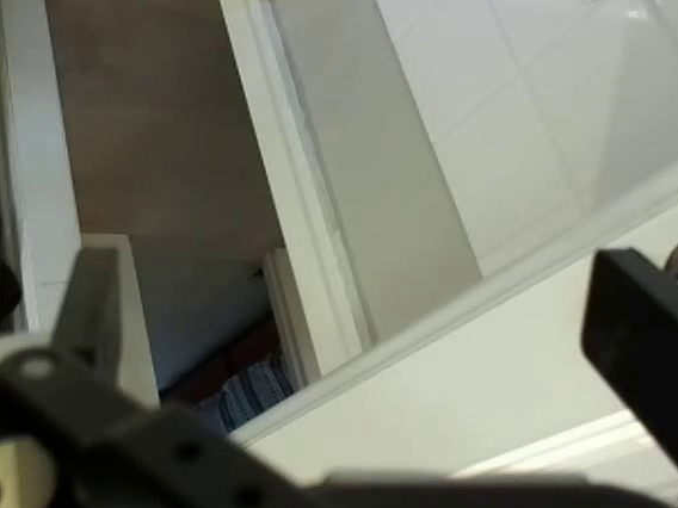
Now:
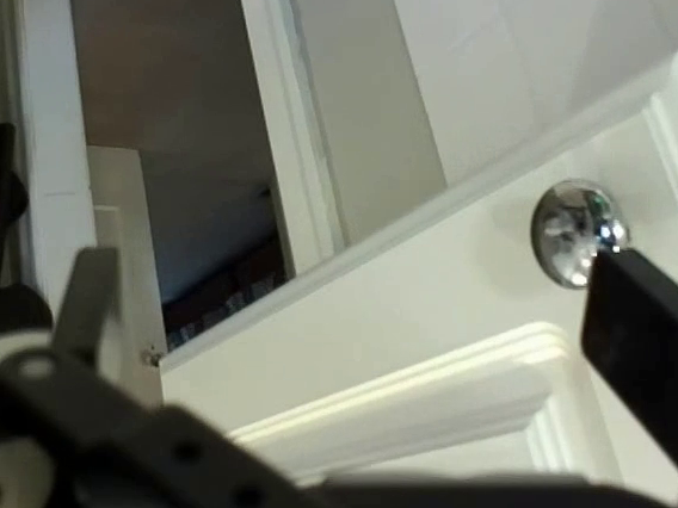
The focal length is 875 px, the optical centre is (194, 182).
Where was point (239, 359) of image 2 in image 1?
[292, 452]
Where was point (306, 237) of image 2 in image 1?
[324, 314]
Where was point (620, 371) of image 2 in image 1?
on the gripper
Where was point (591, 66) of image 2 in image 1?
[620, 121]
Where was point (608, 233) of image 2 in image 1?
out of view
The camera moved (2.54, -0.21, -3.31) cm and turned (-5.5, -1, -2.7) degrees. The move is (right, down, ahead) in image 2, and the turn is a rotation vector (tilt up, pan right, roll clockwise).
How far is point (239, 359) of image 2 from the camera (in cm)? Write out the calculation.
Same point in image 1: (292, 452)
Lens distortion: small
With the camera's turn undone = (292, 452) rotated by (5.5, 1, 2.7) degrees = (294, 367)
Parallax in x = 294 - 239 = 55 px
Pixels from centre = 294 - 194 = 100 px
Depth = (focal length * move right - pixels from centre * move ahead) / parallax = (875 * 2.54 - 100 * (-3.31)) / 55 = (2222.5 - (-331)) / 55 = 2553.5 / 55 = 46.4 cm
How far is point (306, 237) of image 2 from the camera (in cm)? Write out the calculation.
Same point in image 1: (324, 314)
Lens distortion: small
With the camera's turn undone = (324, 314) rotated by (5.5, 1, 2.7) degrees = (334, 236)
Parallax in x = 334 - 306 = 28 px
Pixels from centre = 334 - 194 = 140 px
Depth = (focal length * move right - pixels from centre * move ahead) / parallax = (875 * 2.54 - 140 * (-3.31)) / 28 = (2222.5 - (-463.4)) / 28 = 2685.9 / 28 = 95.9 cm
